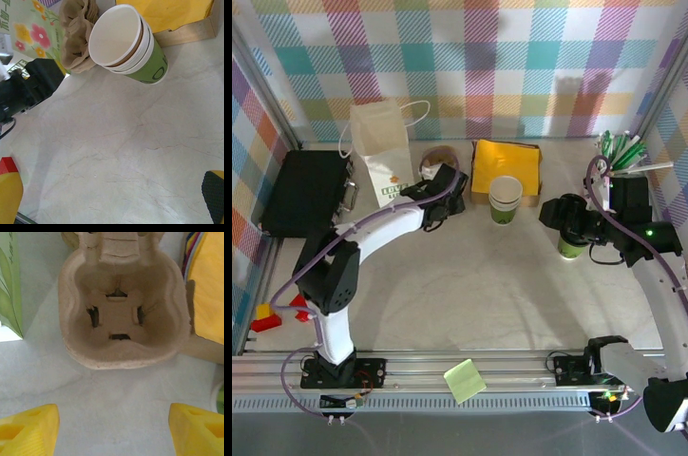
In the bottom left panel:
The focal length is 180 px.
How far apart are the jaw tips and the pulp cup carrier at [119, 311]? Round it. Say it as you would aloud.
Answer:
twelve centimetres
